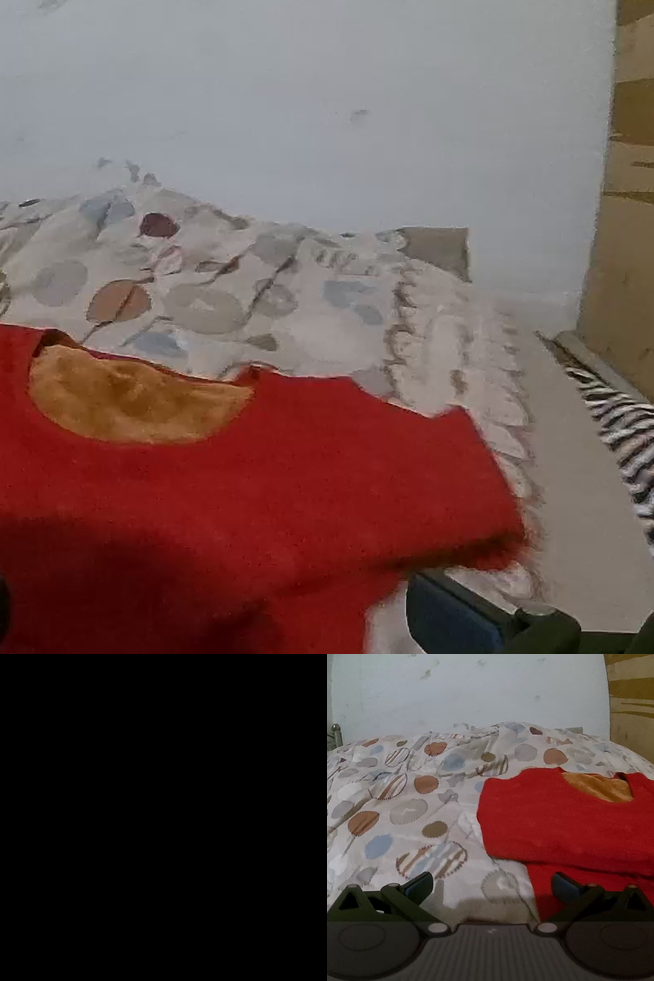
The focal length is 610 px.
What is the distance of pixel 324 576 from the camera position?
0.810 feet

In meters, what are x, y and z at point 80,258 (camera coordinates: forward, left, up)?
(0.578, 0.242, 0.073)

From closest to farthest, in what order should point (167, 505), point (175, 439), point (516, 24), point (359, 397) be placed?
point (167, 505) → point (175, 439) → point (359, 397) → point (516, 24)

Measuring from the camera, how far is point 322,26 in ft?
4.384

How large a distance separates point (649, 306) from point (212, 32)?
112.5cm

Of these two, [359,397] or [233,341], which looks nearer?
[359,397]

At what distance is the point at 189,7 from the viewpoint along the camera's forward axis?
4.350ft

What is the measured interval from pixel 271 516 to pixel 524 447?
24.0 cm

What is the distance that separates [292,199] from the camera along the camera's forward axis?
1428mm

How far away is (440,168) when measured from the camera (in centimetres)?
140.2

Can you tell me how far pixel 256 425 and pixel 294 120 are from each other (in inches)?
44.73

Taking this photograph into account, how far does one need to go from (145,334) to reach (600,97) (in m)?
1.331

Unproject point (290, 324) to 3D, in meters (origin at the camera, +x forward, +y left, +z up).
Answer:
(0.563, 0.033, 0.003)

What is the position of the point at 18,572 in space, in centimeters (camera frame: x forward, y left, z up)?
(20.8, 12.2, -9.6)

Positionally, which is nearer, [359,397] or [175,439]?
[175,439]

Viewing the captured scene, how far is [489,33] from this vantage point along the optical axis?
4.346 ft

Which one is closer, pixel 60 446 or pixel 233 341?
pixel 60 446

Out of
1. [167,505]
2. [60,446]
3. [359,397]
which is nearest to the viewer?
[167,505]

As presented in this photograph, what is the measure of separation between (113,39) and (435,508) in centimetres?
142.9

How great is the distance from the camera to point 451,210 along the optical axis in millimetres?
1421

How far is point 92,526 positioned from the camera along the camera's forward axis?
0.252 meters

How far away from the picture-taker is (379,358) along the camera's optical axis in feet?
1.738

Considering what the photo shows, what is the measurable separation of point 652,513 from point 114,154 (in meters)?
1.359
